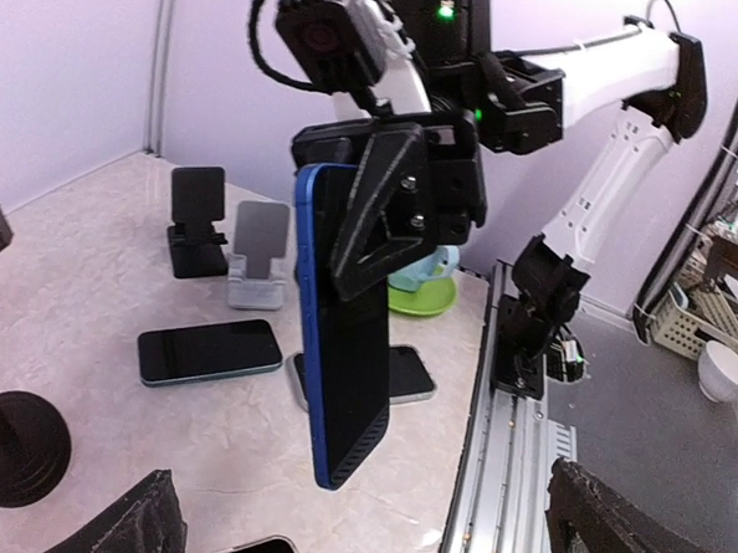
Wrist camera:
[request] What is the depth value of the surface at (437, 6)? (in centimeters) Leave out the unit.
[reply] 22.9
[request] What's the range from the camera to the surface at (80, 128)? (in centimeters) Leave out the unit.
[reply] 62.8
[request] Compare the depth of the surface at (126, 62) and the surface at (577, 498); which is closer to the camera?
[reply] surface at (577, 498)
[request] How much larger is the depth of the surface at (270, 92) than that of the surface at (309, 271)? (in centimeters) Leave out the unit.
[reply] 56.0
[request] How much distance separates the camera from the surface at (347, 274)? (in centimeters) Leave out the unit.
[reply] 17.0
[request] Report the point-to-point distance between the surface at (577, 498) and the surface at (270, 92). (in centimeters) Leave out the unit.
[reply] 77.7
